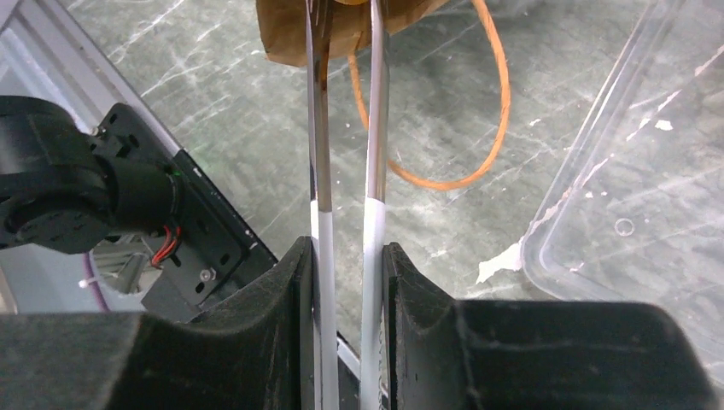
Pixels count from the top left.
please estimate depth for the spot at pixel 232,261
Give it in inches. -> 11.9 in
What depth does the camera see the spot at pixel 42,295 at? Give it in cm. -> 37.1 cm
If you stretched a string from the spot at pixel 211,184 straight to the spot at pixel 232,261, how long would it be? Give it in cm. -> 7.3 cm
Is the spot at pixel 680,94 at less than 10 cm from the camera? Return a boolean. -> false
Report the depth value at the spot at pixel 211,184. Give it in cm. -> 32.5 cm
